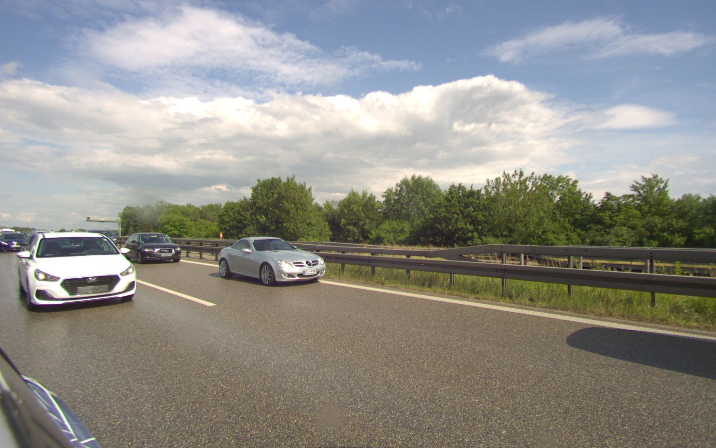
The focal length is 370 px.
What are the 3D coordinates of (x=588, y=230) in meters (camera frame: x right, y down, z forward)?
(20.05, 0.67, 31.57)

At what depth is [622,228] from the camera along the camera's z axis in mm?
31701

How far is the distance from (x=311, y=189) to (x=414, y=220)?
868 inches

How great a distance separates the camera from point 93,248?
943 centimetres

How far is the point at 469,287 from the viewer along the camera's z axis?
8.87 metres

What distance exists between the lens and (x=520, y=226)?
112 ft

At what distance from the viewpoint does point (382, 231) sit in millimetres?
43679

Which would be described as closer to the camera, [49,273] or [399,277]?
[49,273]

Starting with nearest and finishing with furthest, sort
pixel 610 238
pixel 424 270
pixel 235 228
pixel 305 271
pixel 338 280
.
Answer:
pixel 424 270 < pixel 305 271 < pixel 338 280 < pixel 610 238 < pixel 235 228

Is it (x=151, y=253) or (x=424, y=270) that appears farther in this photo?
(x=151, y=253)

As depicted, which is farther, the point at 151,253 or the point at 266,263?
the point at 151,253

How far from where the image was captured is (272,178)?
7080 cm

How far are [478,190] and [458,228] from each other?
421cm

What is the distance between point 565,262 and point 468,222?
91.1ft

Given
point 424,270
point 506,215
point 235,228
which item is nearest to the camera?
point 424,270

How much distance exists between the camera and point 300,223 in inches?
2412

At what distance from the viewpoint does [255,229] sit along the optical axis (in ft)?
214

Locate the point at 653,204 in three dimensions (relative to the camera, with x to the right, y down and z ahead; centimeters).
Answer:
(2967, -170, 3660)

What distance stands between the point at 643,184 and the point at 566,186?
733 cm

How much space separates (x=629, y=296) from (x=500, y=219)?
3449 cm

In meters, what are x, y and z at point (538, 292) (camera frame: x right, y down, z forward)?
(4.10, 1.49, 8.21)

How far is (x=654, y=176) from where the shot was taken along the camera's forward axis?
37.1 m

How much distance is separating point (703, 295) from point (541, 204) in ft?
108
